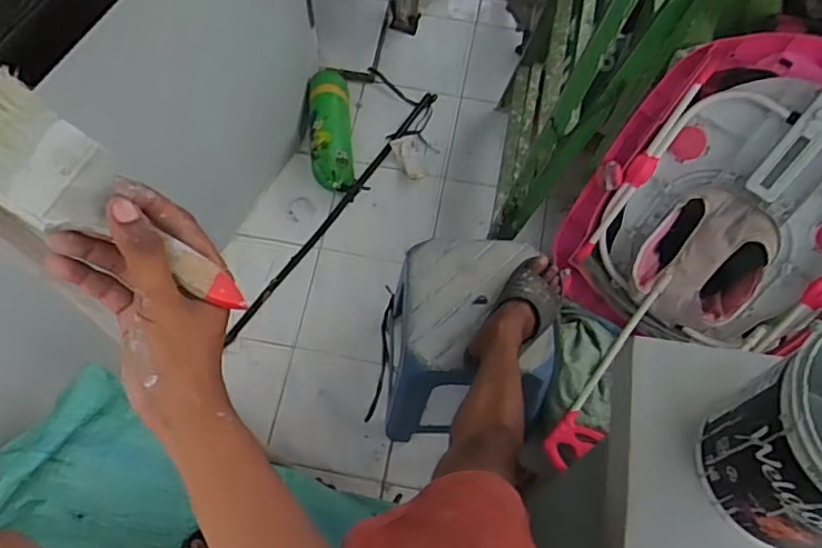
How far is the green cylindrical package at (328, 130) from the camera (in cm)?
184.3
